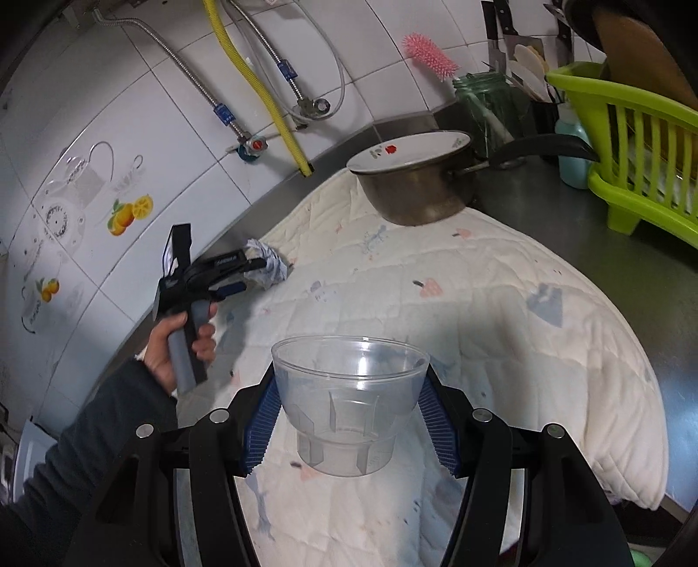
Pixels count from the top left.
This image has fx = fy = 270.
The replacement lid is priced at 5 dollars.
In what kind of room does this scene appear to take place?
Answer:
A kitchen
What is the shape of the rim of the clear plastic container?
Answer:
Round
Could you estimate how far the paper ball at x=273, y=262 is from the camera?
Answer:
Approx. 42.1 cm.
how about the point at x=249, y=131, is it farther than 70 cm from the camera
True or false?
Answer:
False.
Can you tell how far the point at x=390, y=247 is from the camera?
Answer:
Approx. 35.1 cm.
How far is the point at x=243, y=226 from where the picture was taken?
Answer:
Approx. 43.6 cm.
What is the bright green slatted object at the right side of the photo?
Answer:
It is a plastic dish rack.
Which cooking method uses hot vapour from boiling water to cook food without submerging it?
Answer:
Steaming
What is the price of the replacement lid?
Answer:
The replacement lid is priced at 5 dollars.
